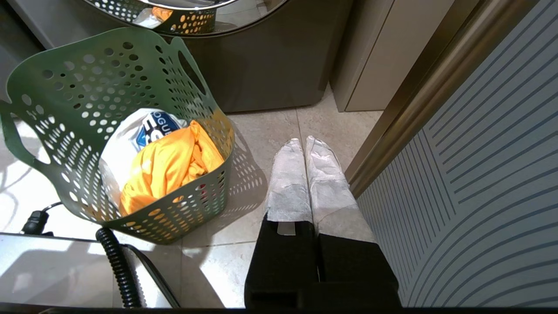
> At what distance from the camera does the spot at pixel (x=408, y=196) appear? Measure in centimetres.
Approximately 44.6 centimetres.
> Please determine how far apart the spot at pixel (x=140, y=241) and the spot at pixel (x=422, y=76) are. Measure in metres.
Approximately 0.670 metres.
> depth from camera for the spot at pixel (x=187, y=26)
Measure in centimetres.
Approximately 57.0 centimetres.
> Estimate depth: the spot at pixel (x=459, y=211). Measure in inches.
Approximately 13.2 inches.
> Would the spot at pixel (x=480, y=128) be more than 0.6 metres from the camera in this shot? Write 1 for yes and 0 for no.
0
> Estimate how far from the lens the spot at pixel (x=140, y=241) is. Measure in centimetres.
Approximately 66.5 centimetres.
